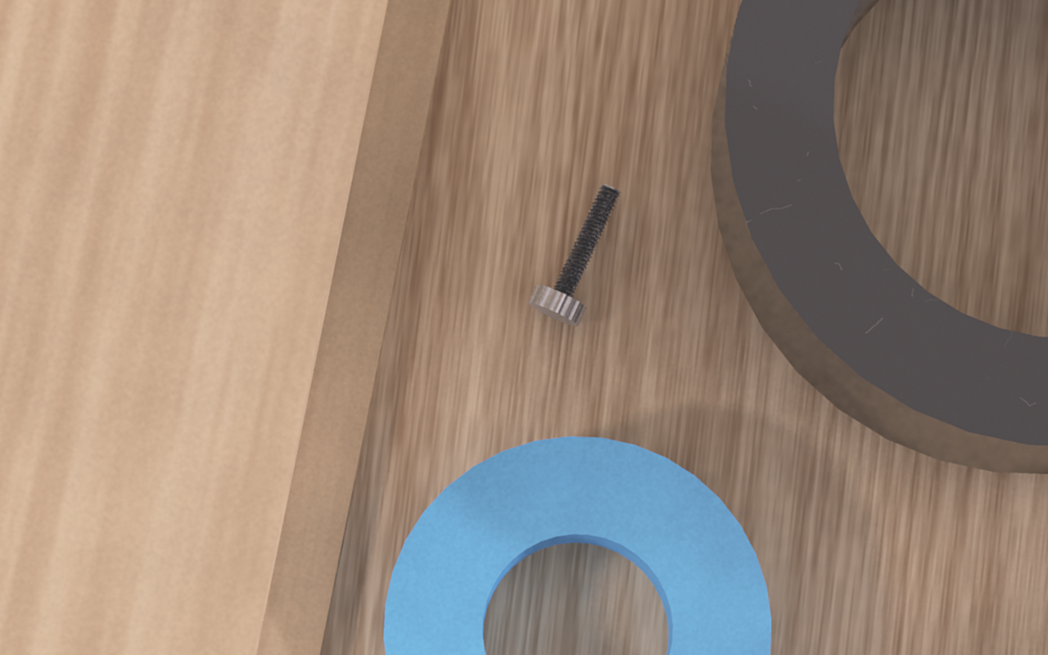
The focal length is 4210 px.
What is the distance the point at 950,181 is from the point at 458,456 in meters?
0.10

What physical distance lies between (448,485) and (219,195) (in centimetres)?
15.4

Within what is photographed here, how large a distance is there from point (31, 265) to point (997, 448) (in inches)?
7.76

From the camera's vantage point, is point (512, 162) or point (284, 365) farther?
point (512, 162)

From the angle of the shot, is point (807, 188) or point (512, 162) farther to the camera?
point (512, 162)

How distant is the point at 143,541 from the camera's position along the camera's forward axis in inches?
21.97

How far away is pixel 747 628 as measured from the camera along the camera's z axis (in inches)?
27.82

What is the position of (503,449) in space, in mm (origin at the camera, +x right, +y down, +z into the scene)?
(-4, 21, 729)

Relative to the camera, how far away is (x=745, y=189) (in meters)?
0.69

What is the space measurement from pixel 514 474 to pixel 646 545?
25mm

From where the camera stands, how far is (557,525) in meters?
0.71

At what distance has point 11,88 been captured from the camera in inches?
22.27

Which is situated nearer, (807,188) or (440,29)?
(807,188)

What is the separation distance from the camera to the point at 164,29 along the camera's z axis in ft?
1.86

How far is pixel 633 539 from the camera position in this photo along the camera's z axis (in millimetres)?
708

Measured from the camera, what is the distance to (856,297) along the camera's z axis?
26.94 inches

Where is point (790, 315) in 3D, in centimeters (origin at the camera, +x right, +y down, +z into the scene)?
(4.4, -0.2, 69.3)
